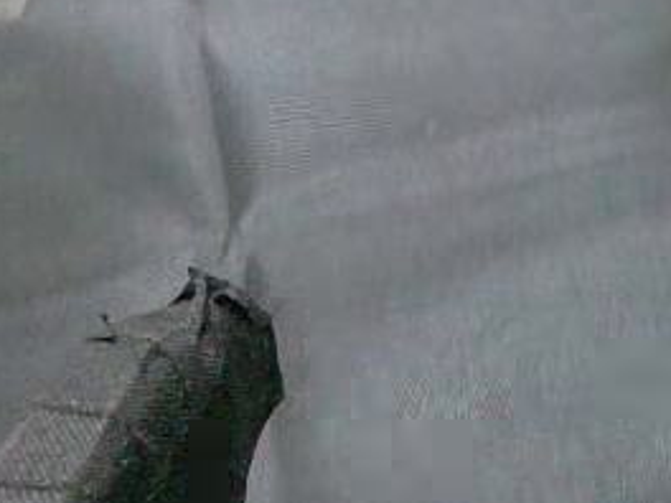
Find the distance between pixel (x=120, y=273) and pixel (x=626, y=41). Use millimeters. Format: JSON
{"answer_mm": 94}
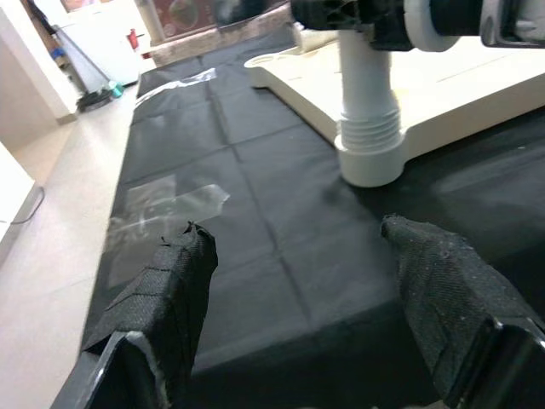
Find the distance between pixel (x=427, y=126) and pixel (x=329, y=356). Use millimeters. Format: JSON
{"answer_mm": 206}
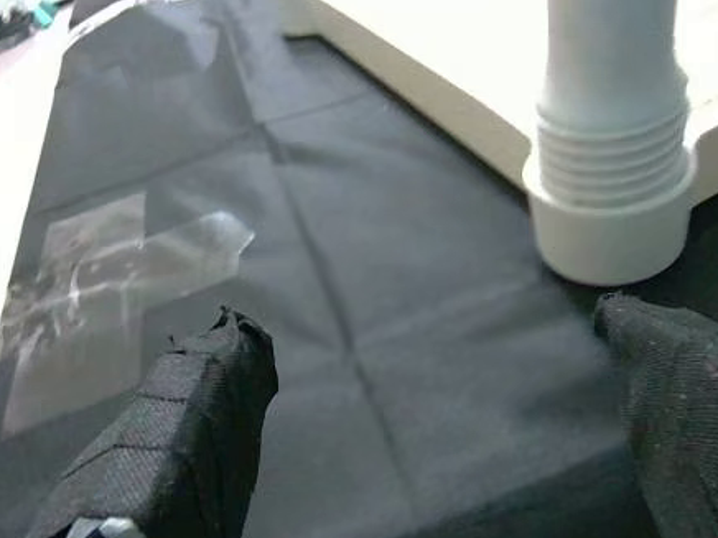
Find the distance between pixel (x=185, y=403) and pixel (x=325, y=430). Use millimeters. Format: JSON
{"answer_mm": 153}
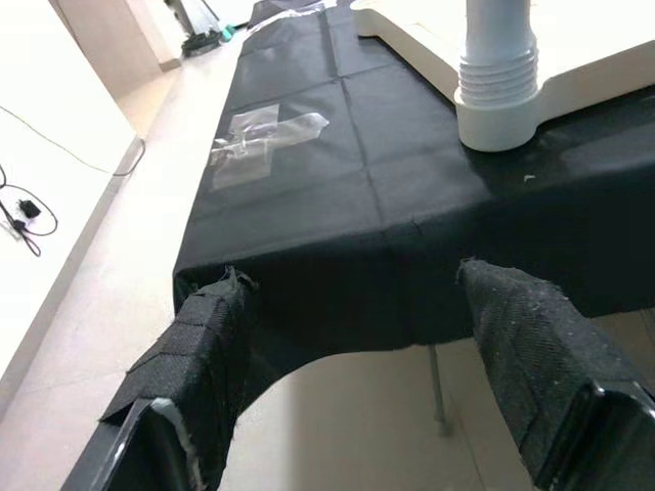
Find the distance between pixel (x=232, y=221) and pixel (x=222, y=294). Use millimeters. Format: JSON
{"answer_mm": 234}
